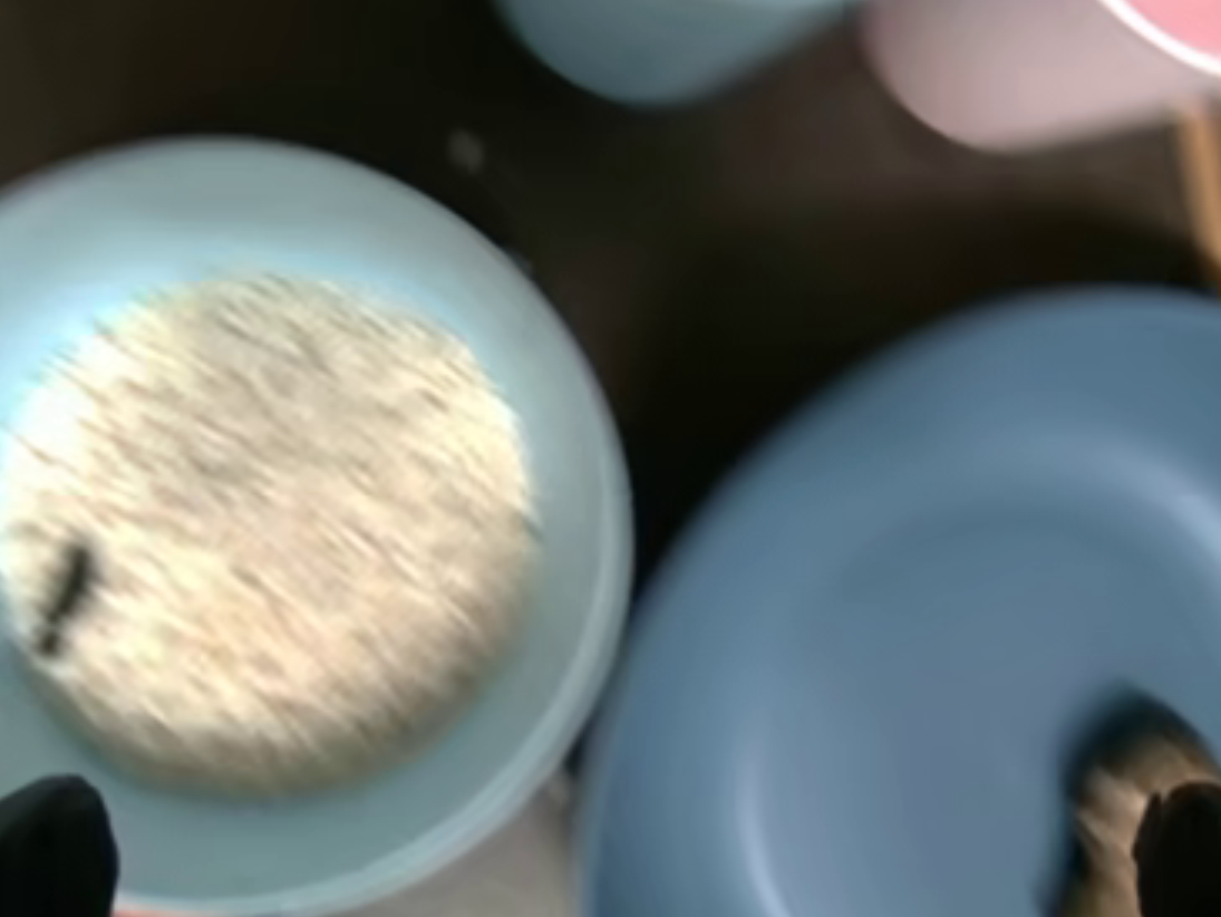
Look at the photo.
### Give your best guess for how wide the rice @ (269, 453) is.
Probably around 9.2 cm.

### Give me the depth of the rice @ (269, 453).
Looks like 19.6 cm.

